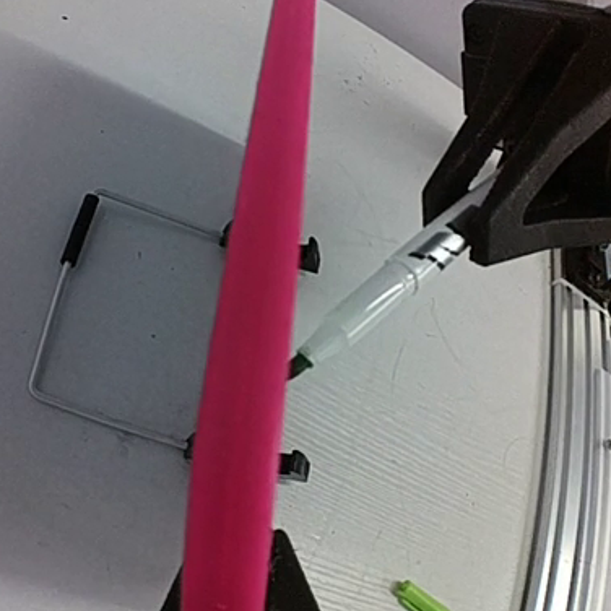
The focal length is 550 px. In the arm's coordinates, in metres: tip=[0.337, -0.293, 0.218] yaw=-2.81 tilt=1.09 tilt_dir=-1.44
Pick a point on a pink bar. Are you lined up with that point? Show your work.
Pink bar: pixel (223, 520)
Going straight down, the gripper lands at: (107, 579)
Gap right in the image ≈ -0.021 m (measured parallel to the ground, though from here the point appears right of the landing spot)
Gap up in the image ≈ -0.003 m
Image right, in the arm's axes = (cos(yaw), sin(yaw)) = (cos(-2.81), sin(-2.81)) = (-0.946, -0.326)
Image up, in the arm's axes = (-sin(yaw), cos(yaw)) = (0.326, -0.946)
Move = gap right × image right + gap up × image up = -0.021 × (-0.946, -0.326) + (-0.003) × (0.326, -0.946) = (0.019, 0.010) m
New position = tip + move = (0.337, -0.293) + (0.019, 0.010) = (0.356, -0.283) m
Distance to move = √(0.019² + 0.010²) = 0.021 m
Lined up (within 0.02 m)? 0.021 ≥ 0.02, so no
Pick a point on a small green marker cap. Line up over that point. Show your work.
Small green marker cap: pixel (408, 593)
Going straight down, the gripper lands at: (107, 579)
Gap right in the image ≈ 0.191 m
Gap up in the image ≈ -0.010 m
Image right, in the arm's axes = (cos(yaw), sin(yaw)) = (cos(-2.81), sin(-2.81)) = (-0.946, -0.326)
Image up, in the arm's axes = (-sin(yaw), cos(yaw)) = (0.326, -0.946)
Move = gap right × image right + gap up × image up = 0.191 × (-0.946, -0.326) + (-0.010) × (0.326, -0.946) = (-0.184, -0.053) m
New position = tip + move = (0.337, -0.293) + (-0.184, -0.053) = (0.153, -0.346) m
Distance to move = √((-0.184)² + (-0.053)²) = 0.191 m
Lined up before moving (within 0.02 m)? 0.191 ≥ 0.02, so no
